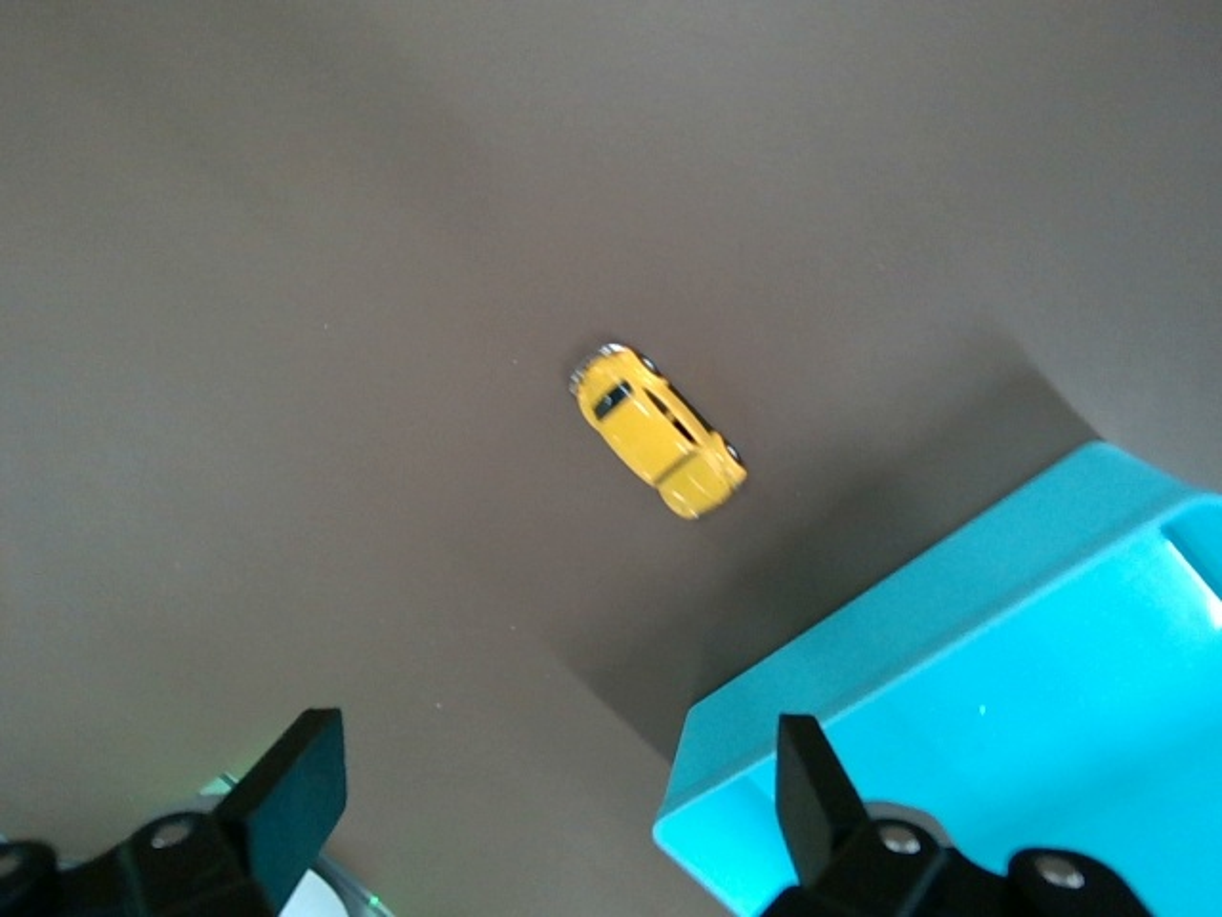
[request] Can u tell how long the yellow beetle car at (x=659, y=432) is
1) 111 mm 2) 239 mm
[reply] 1
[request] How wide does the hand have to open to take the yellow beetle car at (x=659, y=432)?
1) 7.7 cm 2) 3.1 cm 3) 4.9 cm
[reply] 3
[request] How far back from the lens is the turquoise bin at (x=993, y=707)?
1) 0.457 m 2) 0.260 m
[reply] 1
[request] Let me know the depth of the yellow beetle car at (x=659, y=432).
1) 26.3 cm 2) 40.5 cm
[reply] 2
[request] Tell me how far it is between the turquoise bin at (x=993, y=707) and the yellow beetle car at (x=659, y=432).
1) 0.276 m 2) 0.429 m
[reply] 1
